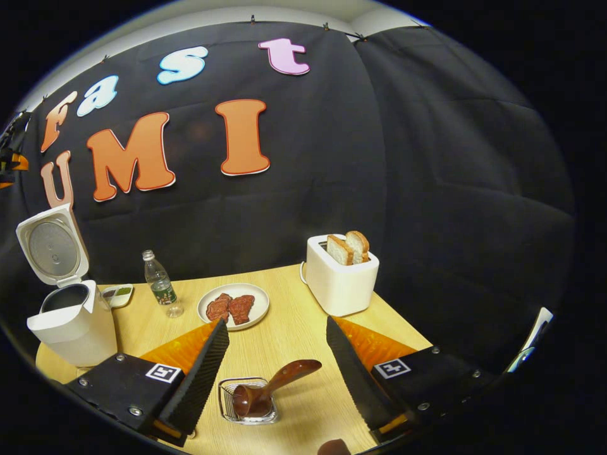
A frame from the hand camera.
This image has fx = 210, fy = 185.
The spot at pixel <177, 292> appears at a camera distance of 0.545m.
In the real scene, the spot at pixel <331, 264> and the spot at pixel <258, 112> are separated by 0.563m, point to point.
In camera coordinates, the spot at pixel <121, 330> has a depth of 0.320m.
